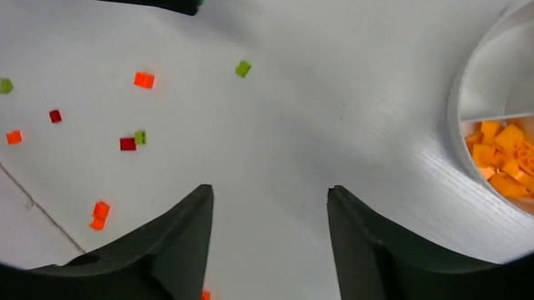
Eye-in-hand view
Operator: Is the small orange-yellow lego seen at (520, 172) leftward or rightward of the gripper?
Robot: right
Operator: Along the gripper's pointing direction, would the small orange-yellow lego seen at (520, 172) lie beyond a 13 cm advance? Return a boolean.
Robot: false
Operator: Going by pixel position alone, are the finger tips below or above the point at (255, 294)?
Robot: above
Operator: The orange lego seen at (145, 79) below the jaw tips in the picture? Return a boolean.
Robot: false
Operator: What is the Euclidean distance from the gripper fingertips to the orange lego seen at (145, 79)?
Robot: 30.7 cm
